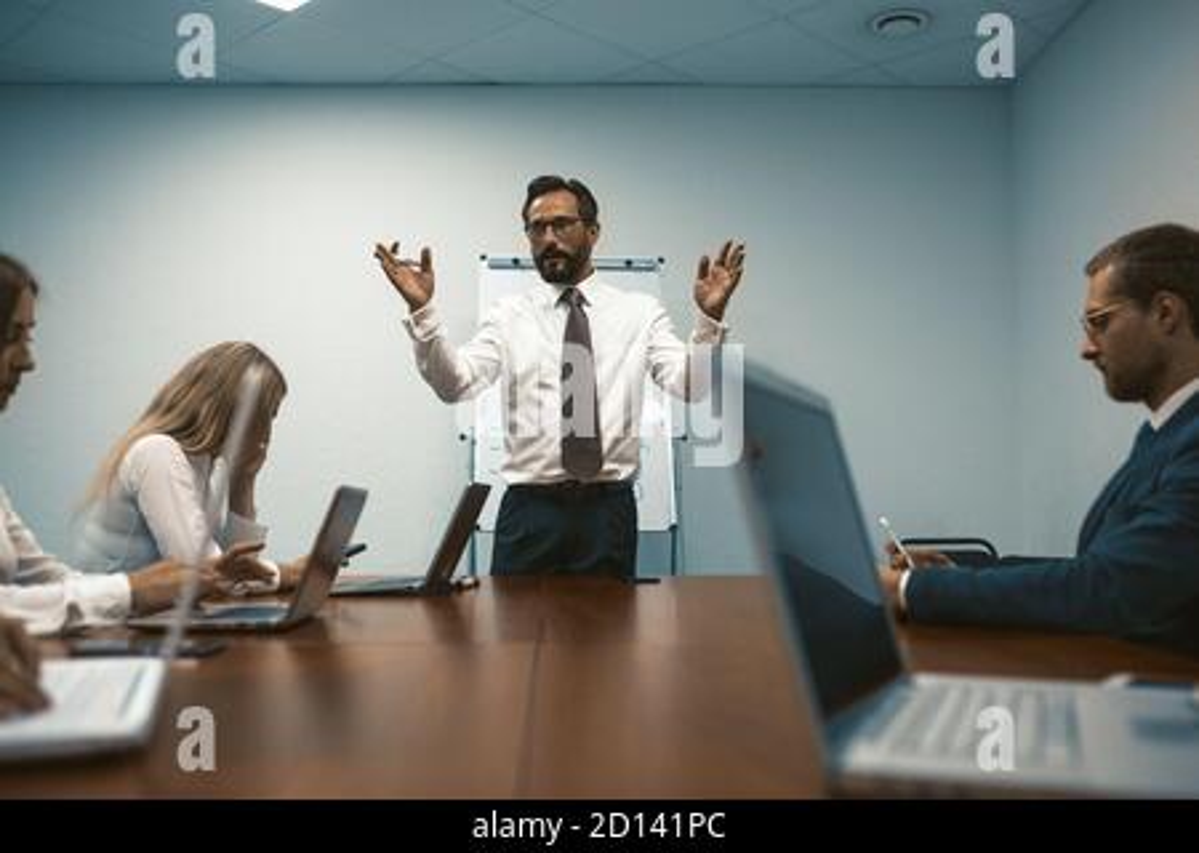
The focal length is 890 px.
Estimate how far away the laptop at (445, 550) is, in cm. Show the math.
Endpoints: (333, 597), (488, 485)
Actual size: about 36.1 cm
Size in pixels = sqrt((488 - 333)^2 + (597 - 485)^2) = 191 px
Distance from the camera = focal length * actual size / size in pixels = 890 * 36.1 / 191 = 168.2 cm
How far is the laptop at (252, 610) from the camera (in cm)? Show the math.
Endpoints: (144, 629), (364, 488)
Actual size: about 38.1 cm
Size in pixels = sqrt((364 - 144)^2 + (629 - 488)^2) = 261 px
Distance from the camera = focal length * actual size / size in pixels = 890 * 38.1 / 261 = 129.9 cm
